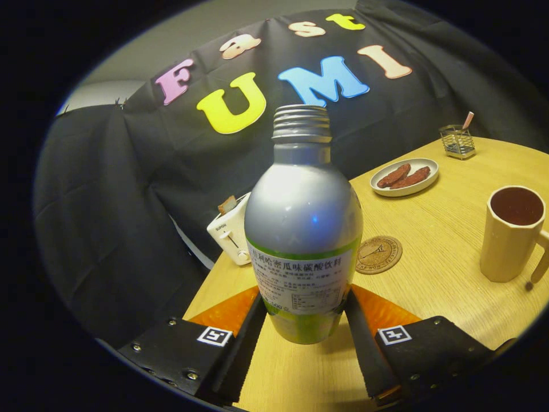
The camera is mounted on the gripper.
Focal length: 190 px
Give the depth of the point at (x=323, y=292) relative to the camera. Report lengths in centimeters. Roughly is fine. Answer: Approximately 9 cm.
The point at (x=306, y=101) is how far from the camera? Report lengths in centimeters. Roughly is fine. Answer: Approximately 67 cm.
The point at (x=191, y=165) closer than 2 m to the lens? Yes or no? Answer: Yes.
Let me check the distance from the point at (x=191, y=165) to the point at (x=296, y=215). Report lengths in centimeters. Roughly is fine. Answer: Approximately 86 cm.
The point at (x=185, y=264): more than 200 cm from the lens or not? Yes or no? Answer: No.
